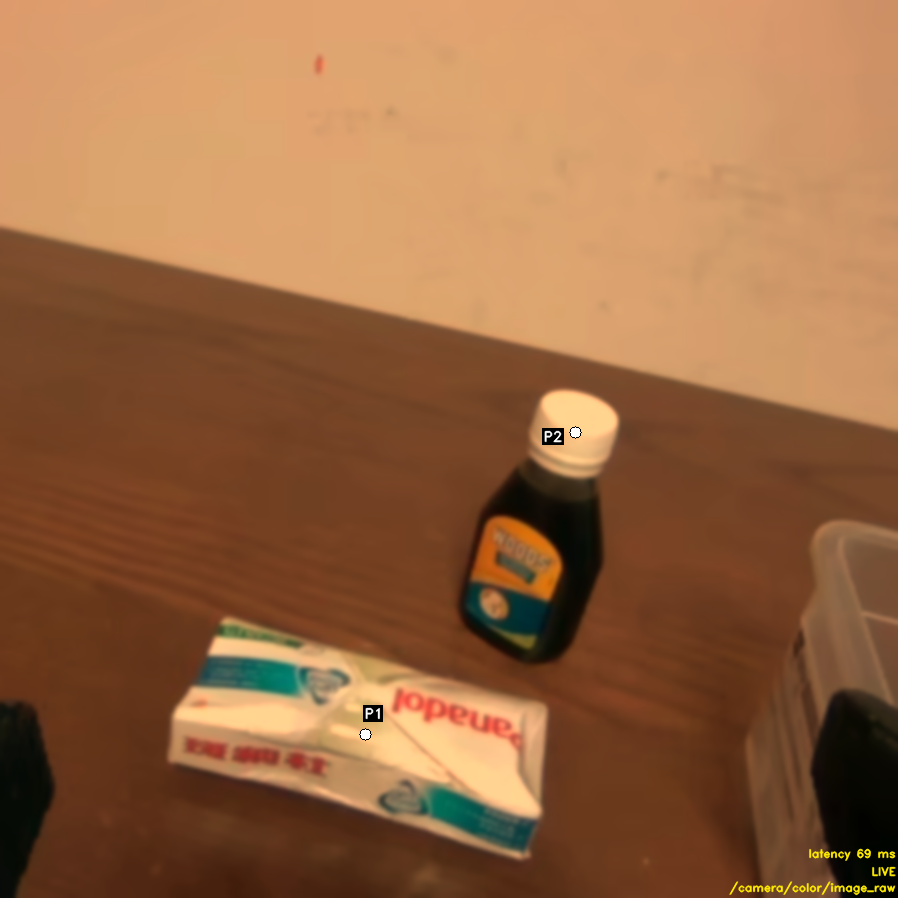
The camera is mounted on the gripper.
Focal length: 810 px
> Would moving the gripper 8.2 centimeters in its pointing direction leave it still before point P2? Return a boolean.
true
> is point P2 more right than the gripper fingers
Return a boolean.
true
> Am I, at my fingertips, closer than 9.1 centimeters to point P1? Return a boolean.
false
